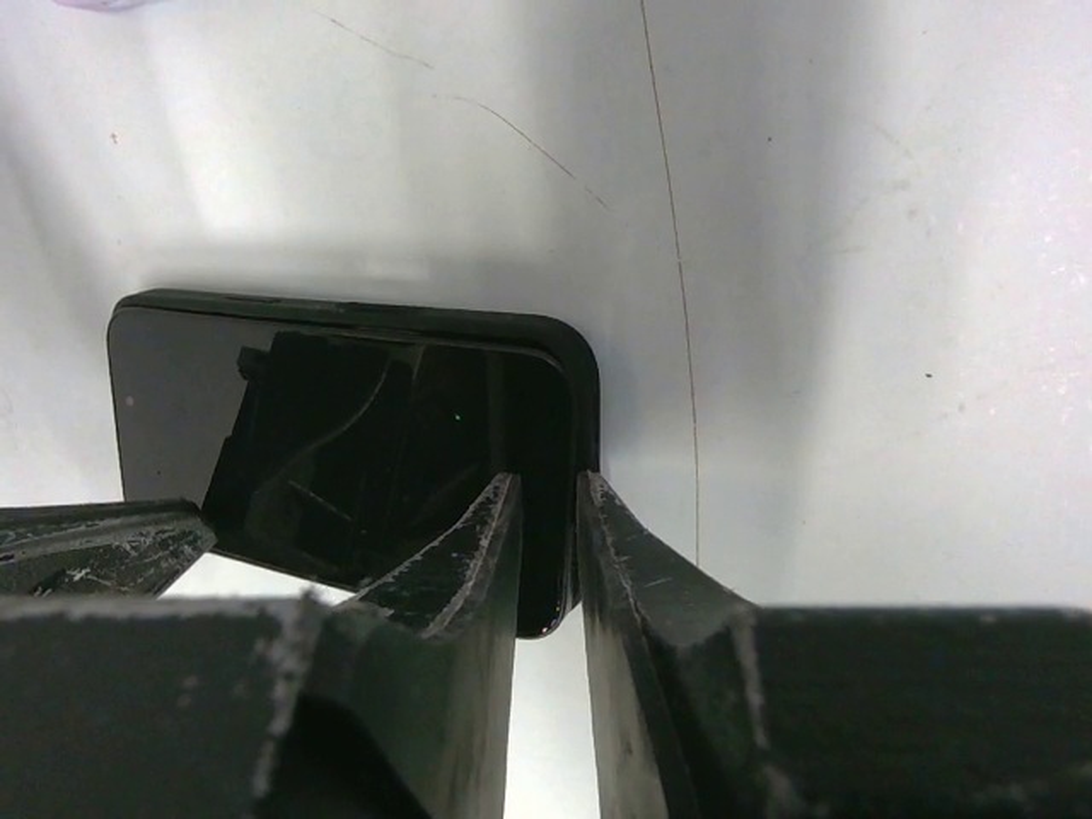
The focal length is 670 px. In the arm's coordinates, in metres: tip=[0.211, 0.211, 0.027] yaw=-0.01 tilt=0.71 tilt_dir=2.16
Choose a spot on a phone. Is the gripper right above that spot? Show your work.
Phone: at (335, 434)
Spot straight below the gripper: (548, 471)
Error right in the picture ≈ -0.062 m
Error up in the picture ≈ -0.001 m
Picture right, in the arm's axes = (cos(yaw), sin(yaw)) = (cos(-0.01), sin(-0.01)) = (1.000, -0.010)
Picture up, in the arm's axes = (-sin(yaw), cos(yaw)) = (0.010, 1.000)
Move = error right × picture right + error up × picture up = -0.062 × (1.000, -0.010) + (-0.001) × (0.010, 1.000) = (-0.062, 0.000) m
New position = tip + move = (0.211, 0.211) + (-0.062, 0.000) = (0.149, 0.211) m
Length of the move = √((-0.062)² + 0.000²) = 0.062 m
Lined up (within 0.02 m)? 0.062 ≥ 0.02, so no
